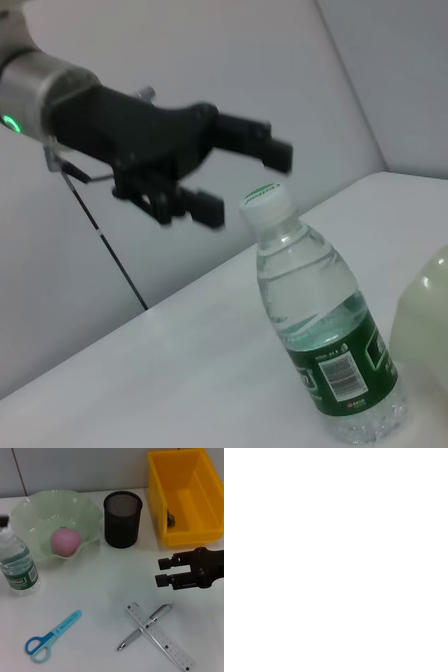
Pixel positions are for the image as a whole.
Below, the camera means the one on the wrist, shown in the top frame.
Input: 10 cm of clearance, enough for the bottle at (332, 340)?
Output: Yes.
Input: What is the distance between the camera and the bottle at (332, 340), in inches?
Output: 16.4 in.
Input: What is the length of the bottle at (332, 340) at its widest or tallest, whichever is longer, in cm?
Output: 18.1 cm.
